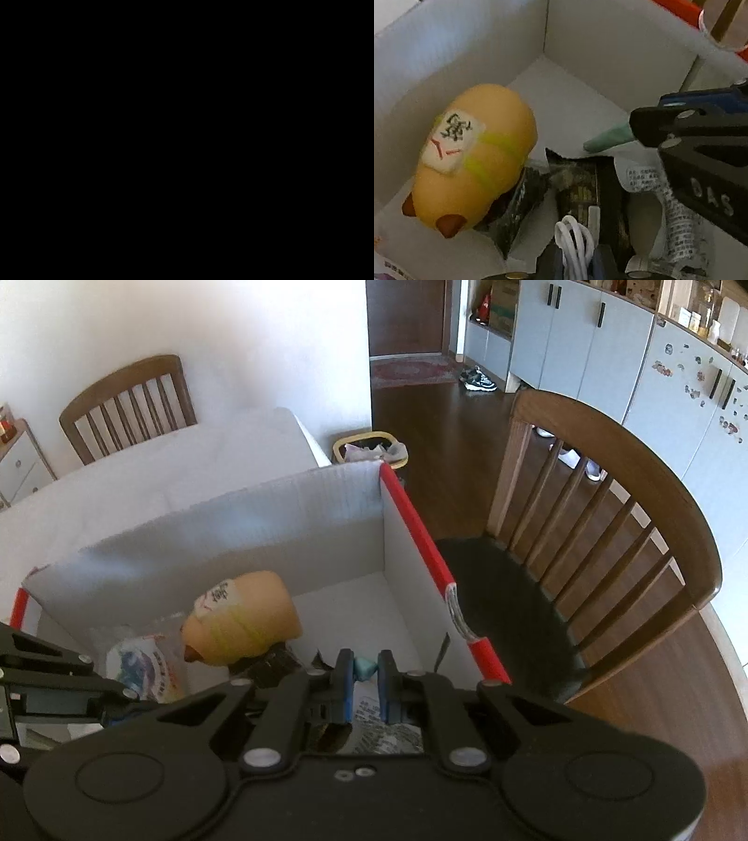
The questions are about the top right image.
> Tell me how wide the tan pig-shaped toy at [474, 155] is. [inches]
1.8 inches
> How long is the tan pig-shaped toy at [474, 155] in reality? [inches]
2.8 inches
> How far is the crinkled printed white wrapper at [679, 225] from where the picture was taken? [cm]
21.8 centimeters
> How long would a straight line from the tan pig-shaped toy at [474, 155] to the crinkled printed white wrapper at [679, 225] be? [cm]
11.4 centimeters
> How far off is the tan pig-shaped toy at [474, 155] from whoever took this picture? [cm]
17.1 centimeters
